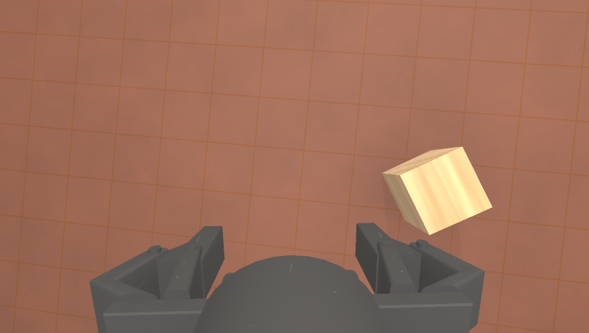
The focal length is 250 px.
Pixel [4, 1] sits 18.8 centimetres from the camera.
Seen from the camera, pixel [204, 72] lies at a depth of 17.8 centimetres.
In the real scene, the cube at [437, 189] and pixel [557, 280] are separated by 11.7 centimetres, point to point.
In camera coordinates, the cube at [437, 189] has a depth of 13.3 centimetres.
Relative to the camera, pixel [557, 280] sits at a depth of 16.2 centimetres.
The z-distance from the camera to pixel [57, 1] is 18.5 centimetres.
